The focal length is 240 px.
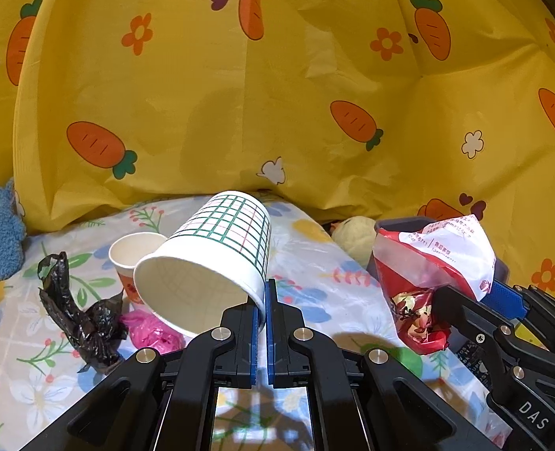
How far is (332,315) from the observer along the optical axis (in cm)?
27.6

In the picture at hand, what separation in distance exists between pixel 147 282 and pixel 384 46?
0.595 metres

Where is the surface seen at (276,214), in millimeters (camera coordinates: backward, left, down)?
(-443, 2, -20)

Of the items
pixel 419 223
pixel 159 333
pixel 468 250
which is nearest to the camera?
pixel 468 250

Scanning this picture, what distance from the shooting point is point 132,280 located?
0.205m

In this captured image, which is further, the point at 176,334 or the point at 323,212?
the point at 323,212

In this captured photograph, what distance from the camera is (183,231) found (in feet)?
0.365

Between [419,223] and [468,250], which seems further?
[419,223]

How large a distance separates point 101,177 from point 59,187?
0.318ft

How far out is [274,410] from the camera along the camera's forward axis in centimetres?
16.8

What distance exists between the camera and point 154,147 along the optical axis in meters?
0.382

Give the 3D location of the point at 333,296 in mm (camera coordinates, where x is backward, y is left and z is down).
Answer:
(-304, -76, 94)

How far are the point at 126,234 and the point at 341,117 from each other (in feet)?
1.649

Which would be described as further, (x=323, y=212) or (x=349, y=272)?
(x=323, y=212)

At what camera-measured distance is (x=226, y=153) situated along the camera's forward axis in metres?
0.393

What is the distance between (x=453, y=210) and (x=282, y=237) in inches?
16.74

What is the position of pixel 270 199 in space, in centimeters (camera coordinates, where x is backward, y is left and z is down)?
(-49.6, 1.5, -5.3)

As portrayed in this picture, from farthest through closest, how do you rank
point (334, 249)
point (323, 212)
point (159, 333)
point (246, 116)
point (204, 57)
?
1. point (323, 212)
2. point (334, 249)
3. point (246, 116)
4. point (204, 57)
5. point (159, 333)

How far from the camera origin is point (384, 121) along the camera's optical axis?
0.516 meters

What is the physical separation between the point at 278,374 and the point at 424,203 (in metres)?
0.595

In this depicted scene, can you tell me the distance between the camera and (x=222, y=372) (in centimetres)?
6.3

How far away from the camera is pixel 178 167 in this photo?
0.405 meters

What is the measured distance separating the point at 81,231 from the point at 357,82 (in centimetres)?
65.0
